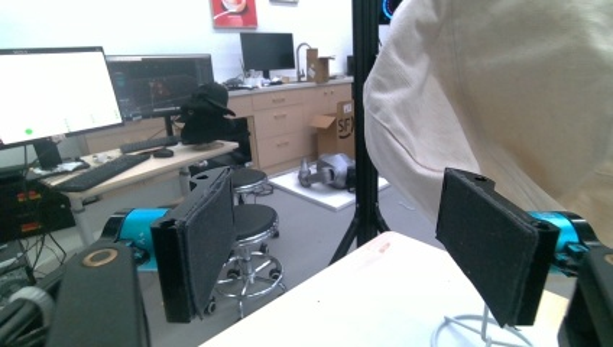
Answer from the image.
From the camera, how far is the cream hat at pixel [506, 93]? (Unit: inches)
8.5
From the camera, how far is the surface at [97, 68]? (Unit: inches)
55.7
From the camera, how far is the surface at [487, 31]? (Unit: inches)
8.6
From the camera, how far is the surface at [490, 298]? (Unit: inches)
3.2
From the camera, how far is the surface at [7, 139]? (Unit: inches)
48.8
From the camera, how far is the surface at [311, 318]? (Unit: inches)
19.4
